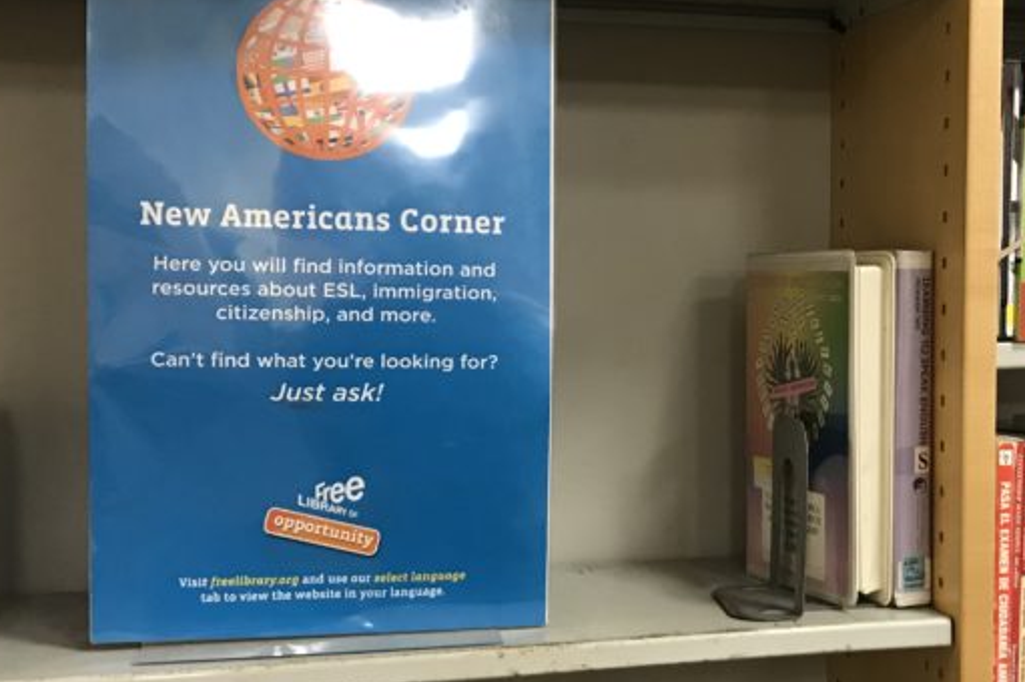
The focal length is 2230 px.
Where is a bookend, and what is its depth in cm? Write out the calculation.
Position in the image: (779, 534)
Edges: (763, 620), (801, 420)
Span in pixels = √((801 - 763)² + (620 - 420)²) = 204 px
Actual span ≈ 15.4 cm
Distance from the camera = focal length · actual span / span in pixels = 2230 · 15.4 / 204 = 168.3 cm
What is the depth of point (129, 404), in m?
1.479
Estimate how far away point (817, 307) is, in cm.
167.2
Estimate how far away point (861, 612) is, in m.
1.644
